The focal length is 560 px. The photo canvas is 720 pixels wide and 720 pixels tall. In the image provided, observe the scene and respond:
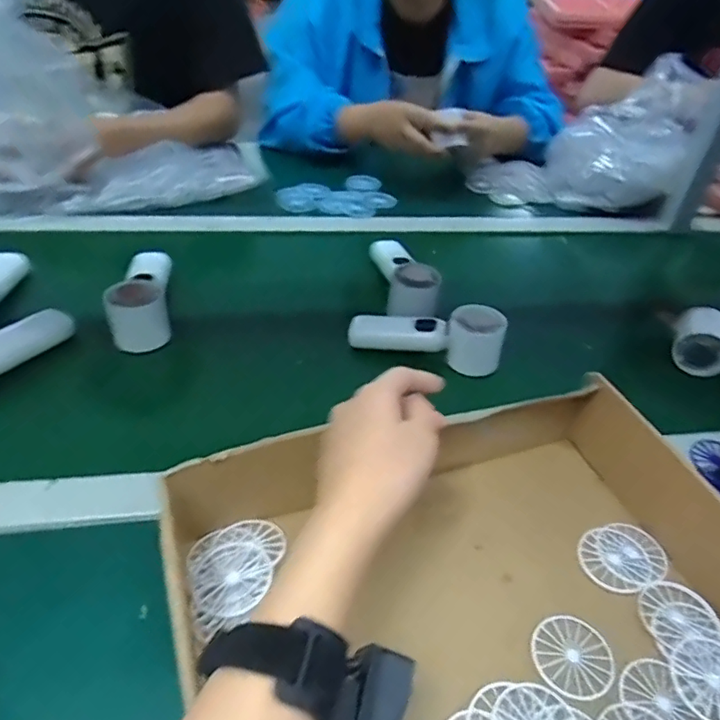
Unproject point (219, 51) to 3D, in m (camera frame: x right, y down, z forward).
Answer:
(-0.245, -0.539, 0.987)

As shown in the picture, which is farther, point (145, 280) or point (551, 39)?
point (551, 39)

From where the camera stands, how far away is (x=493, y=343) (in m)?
0.56

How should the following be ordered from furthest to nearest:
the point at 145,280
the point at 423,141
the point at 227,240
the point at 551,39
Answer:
the point at 551,39
the point at 423,141
the point at 227,240
the point at 145,280

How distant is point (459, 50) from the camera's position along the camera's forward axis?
983mm

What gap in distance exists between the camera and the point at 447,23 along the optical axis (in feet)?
3.13

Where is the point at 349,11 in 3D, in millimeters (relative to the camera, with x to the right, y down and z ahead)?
(-17, -596, 963)

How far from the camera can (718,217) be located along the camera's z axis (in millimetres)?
936

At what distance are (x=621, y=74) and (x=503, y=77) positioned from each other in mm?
241

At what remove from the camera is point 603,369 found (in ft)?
2.08

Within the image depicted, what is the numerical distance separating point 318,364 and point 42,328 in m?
0.28

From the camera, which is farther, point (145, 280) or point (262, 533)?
point (145, 280)

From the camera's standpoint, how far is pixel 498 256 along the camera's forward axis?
830 millimetres

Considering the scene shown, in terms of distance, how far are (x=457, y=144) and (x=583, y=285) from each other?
0.29 metres

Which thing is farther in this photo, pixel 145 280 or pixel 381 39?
pixel 381 39

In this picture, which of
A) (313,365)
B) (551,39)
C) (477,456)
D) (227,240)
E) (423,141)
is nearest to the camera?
(477,456)

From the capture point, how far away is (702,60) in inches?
47.99

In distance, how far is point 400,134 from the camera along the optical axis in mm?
863

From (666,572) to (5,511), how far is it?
1.607ft

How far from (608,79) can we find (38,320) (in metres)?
1.09

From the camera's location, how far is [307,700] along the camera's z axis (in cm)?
22.3

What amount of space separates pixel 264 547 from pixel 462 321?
0.981 feet

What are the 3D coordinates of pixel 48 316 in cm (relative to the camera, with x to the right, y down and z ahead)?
(-30.6, -4.3, 55.6)
